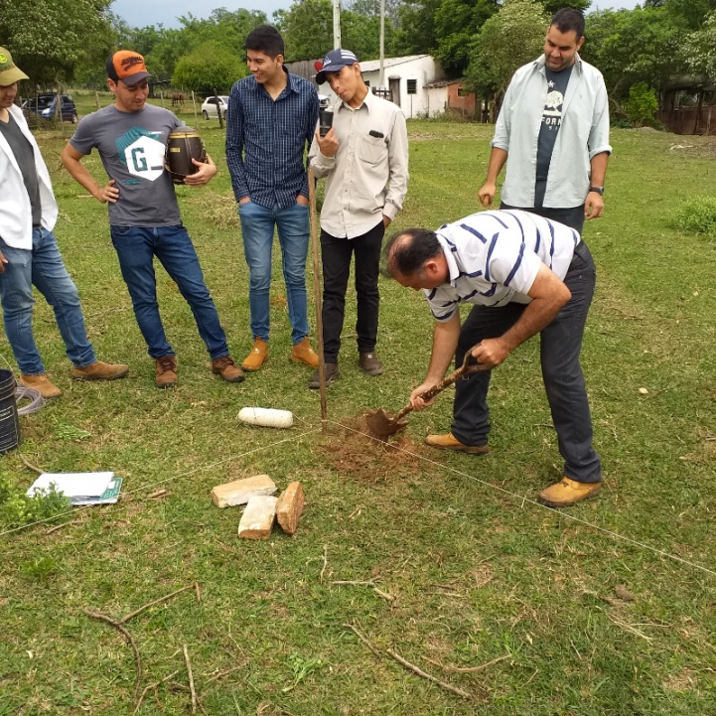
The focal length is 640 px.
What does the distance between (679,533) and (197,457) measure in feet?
8.65

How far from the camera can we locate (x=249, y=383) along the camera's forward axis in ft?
15.5

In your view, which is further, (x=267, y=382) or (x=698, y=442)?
(x=267, y=382)

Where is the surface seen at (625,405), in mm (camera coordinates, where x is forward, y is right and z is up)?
(4363, 1823, -325)

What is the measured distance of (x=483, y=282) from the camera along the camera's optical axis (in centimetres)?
282

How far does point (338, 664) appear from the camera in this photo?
246 centimetres

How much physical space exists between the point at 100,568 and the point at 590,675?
2127 mm

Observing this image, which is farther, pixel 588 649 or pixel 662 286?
pixel 662 286

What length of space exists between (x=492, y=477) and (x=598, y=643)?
46.7 inches

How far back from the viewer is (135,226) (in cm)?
424

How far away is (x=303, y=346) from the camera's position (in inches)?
195

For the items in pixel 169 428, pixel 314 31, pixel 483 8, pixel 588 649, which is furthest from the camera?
pixel 314 31

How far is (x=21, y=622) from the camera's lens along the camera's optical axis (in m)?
2.62

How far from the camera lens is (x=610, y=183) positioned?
43.7 ft

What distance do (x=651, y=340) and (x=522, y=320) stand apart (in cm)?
313

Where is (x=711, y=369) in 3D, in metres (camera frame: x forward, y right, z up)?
(4.86, 2.69, -0.09)

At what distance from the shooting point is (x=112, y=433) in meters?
4.07

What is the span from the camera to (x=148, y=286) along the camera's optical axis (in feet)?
14.6

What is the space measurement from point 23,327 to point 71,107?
31453 mm

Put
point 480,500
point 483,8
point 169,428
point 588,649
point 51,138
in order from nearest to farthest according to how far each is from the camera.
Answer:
point 588,649
point 480,500
point 169,428
point 51,138
point 483,8

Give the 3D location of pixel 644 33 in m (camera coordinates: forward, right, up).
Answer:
(29.95, 13.45, 15.22)

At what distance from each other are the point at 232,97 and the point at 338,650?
142 inches

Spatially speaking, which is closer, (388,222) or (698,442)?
(698,442)
